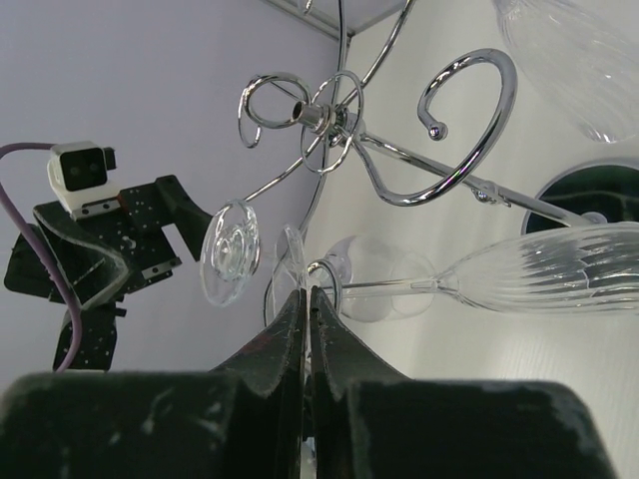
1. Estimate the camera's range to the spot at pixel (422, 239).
about 57.8 centimeters
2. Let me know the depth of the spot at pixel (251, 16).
about 82.2 centimeters
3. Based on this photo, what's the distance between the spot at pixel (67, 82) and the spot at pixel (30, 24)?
about 9.6 centimeters
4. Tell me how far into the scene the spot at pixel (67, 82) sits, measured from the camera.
about 67.6 centimeters
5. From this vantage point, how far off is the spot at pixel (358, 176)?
about 75.1 centimeters
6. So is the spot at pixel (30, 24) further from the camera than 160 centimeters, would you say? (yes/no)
no
